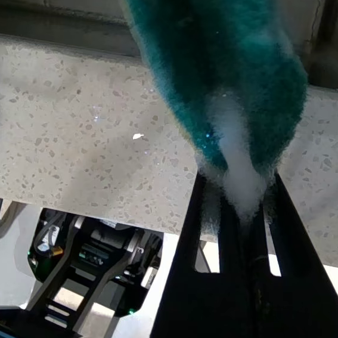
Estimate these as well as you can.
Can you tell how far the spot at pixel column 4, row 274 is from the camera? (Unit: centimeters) That's 110.3 centimeters.
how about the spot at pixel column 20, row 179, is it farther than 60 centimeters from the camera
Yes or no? No.
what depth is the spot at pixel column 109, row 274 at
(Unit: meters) It's 1.010 meters away.
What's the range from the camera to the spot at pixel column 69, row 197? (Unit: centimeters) 25.5 centimeters from the camera.
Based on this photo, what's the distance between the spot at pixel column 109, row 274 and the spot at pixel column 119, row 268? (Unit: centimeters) Roughly 3.9 centimeters in a straight line.
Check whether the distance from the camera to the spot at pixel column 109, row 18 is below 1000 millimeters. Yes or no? Yes.
